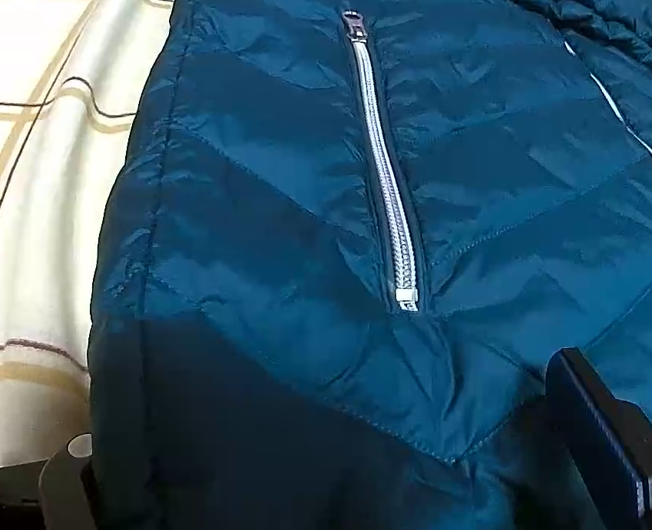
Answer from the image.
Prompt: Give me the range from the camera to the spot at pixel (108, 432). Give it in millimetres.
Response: 75 mm.

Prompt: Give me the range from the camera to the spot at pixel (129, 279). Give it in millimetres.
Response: 97 mm.

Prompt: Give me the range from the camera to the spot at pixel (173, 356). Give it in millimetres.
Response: 89 mm.

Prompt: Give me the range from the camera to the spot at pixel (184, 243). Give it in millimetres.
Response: 103 mm.

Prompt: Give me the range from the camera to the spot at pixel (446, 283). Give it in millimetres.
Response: 128 mm.

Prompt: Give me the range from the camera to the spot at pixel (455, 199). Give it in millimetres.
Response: 147 mm.

